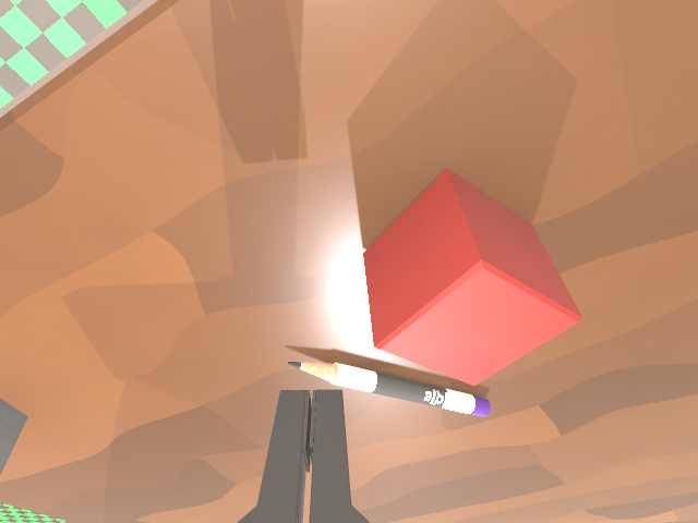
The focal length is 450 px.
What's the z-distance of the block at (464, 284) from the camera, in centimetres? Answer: 10.0cm
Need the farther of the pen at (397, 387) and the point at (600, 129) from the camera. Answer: the pen at (397, 387)
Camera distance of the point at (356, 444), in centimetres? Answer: 24.1cm
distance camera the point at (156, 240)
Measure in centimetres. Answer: 13.5cm
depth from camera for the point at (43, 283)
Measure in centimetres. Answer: 14.5cm
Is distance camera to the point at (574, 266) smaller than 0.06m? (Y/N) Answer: N
